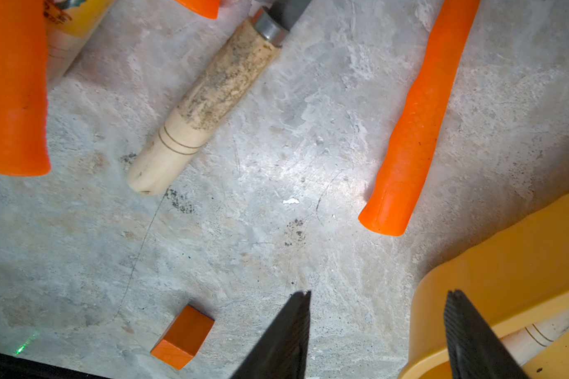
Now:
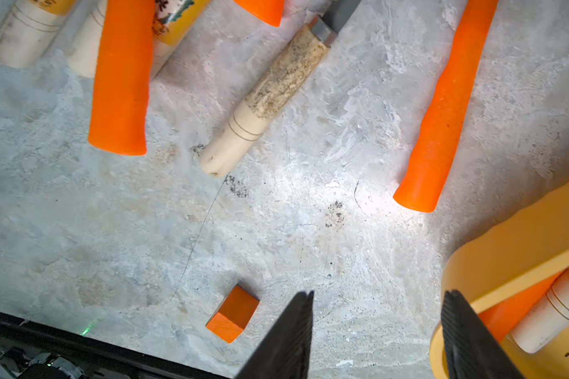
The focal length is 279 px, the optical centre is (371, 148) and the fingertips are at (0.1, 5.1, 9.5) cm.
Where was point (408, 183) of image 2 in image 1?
[375, 206]
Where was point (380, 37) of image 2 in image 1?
[342, 36]
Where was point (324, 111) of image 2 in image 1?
[278, 120]
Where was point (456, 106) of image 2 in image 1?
[429, 121]
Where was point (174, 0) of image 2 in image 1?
out of view
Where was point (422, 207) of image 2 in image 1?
[390, 230]
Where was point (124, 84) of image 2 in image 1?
[6, 89]
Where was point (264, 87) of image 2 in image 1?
[199, 93]
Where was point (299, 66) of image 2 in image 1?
[241, 69]
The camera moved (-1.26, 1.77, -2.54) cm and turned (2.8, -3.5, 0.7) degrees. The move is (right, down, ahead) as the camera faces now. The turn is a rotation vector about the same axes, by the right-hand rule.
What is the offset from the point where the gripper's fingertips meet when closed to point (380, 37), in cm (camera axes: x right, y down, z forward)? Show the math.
In image 1: (342, 36)
Lens distortion: small
With the camera's turn undone = (342, 36) rotated by (-2.8, 3.5, -0.7) degrees = (358, 52)
Parallax in x = 358 - 380 = -22 px
Pixels from centre = 358 - 371 = -13 px
Depth = (focal length * move right - pixels from centre * move ahead) / parallax = (279 * (-1.26) - (-13) * (-2.54)) / (-22) = (-351.54 - 33.02) / (-22) = -384.56 / (-22) = 17.5 cm
Right of the camera: about 0.5 cm
Down from the camera: about -6.5 cm
Offset = (right, down, depth) - fingertips = (0.5, -6.5, 17.5) - (0.1, 5.1, 9.5) = (0.4, -11.6, 8.0) cm
Between the fingers? no
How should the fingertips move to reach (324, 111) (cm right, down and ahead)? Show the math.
In image 1: (278, 120)
Lens distortion: small
With the camera's turn undone = (278, 120) rotated by (-2.8, 3.5, -0.7) degrees = (297, 135)
Parallax in x = 297 - 324 = -27 px
Pixels from centre = 297 - 371 = -74 px
Depth = (focal length * move right - pixels from centre * move ahead) / parallax = (279 * (-1.26) - (-74) * (-2.54)) / (-27) = (-351.54 - 187.96) / (-27) = -539.5 / (-27) = 20.0 cm
Right of the camera: about -3.4 cm
Down from the camera: about -2.4 cm
Offset = (right, down, depth) - fingertips = (-3.4, -2.4, 20.0) - (0.1, 5.1, 9.5) = (-3.5, -7.5, 10.5) cm
Between the fingers? no
